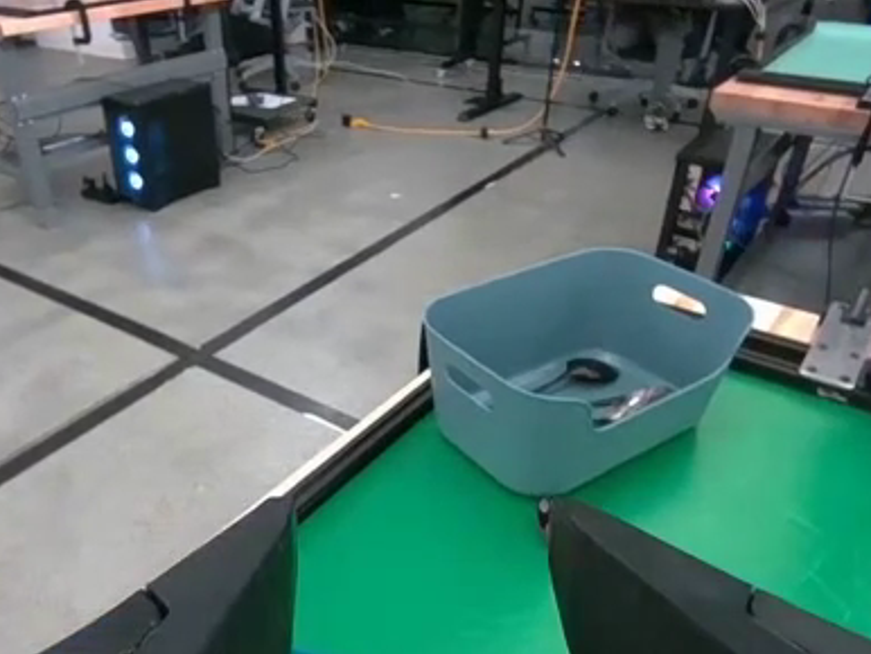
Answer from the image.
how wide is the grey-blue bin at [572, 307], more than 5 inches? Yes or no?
yes
